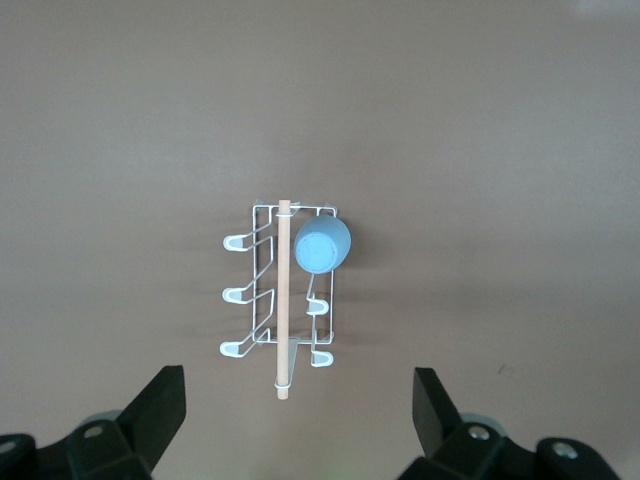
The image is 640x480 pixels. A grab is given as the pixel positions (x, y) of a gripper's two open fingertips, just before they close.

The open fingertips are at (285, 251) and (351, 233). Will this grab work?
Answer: No

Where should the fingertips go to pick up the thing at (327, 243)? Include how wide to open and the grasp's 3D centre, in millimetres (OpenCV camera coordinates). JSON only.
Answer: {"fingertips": [[314, 212], [328, 276]], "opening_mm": 86, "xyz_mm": [-2, 1, 504]}

